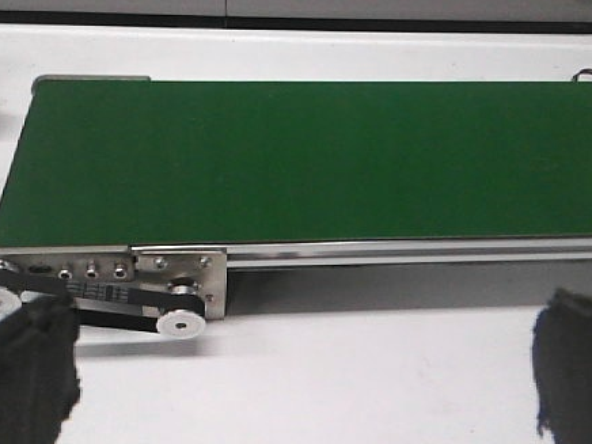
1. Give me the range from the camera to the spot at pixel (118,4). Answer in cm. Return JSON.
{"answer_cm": 62.9}
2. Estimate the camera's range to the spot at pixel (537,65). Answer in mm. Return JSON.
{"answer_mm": 644}
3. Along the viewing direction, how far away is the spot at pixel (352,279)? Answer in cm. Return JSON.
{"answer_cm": 46.1}
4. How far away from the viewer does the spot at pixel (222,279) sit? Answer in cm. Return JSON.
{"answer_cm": 39.7}
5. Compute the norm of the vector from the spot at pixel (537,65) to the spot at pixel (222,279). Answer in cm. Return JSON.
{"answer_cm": 41.7}
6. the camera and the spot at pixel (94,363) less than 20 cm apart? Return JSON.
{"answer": false}
